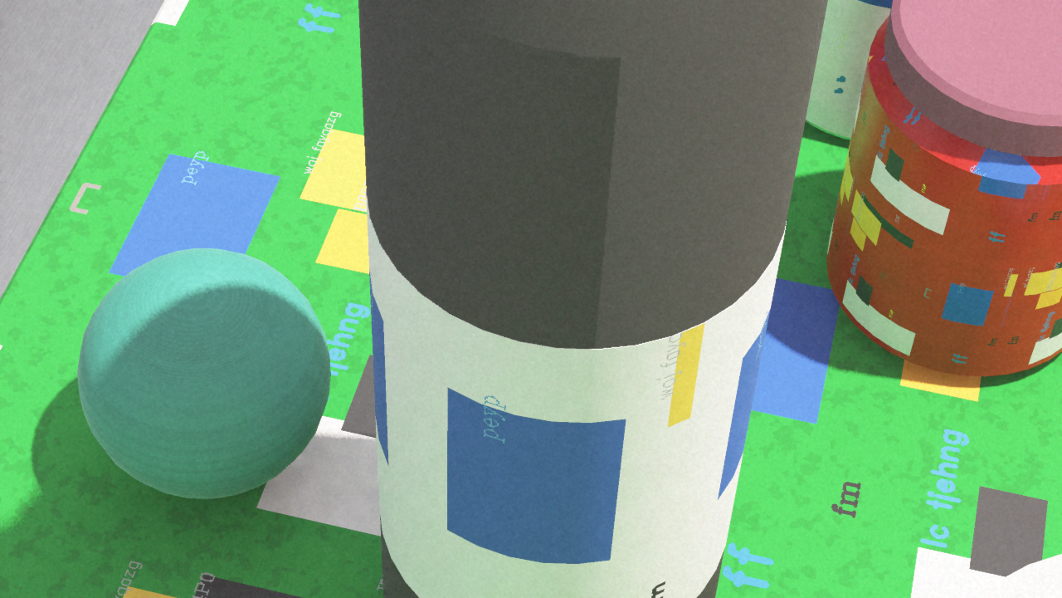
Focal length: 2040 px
Q: The ball near (204, 373) and the point at (776, 20): which one is nearer to the camera?
A: The point at (776, 20)
Q: Looking at this photo, what's the depth of the point at (542, 525)? Roughly is fine. Don't use digits.
A: Forty-four centimetres
Q: Out of the point at (923, 137) and the point at (341, 42), which is closer in?
A: The point at (923, 137)
Q: depth of the point at (922, 2)
Roughly is fine. Don't use digits.
A: Fifty-four centimetres
Q: What's the camera's distance to the point at (371, 467)? Roughly is fine. Don't use digits.
A: Fifty-seven centimetres
Q: Work out how far the point at (887, 149) is from the camera's viewpoint. Roughly is fine. Don't use digits.
A: Fifty-five centimetres
